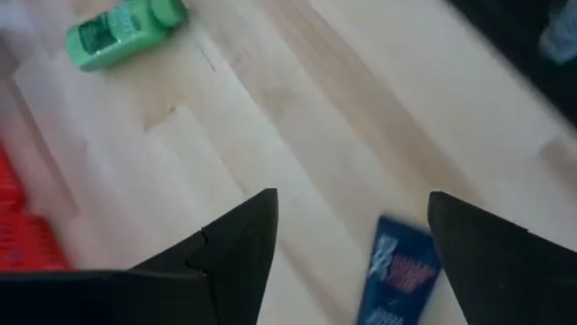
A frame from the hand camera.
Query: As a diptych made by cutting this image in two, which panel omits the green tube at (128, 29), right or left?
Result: Right
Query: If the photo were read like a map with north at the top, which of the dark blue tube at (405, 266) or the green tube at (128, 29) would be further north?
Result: The green tube
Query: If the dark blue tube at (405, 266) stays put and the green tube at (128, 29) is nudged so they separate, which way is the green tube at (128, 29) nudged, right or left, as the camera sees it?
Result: Left
